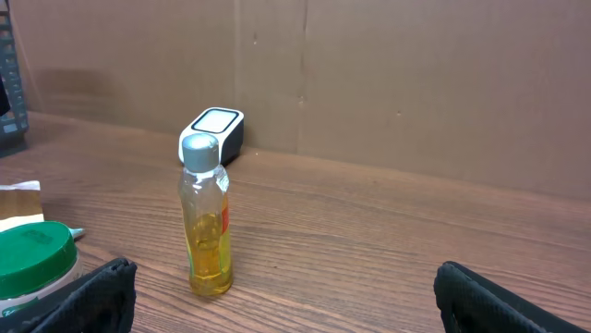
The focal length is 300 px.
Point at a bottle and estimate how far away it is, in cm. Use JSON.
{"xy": [204, 184], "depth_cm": 26.0}
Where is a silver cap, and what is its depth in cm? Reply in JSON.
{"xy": [199, 143], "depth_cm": 25.3}
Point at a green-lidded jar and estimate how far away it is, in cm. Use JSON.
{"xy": [40, 262], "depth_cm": 22.9}
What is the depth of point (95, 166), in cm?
55.0
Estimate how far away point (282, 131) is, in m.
0.65
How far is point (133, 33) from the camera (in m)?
0.66
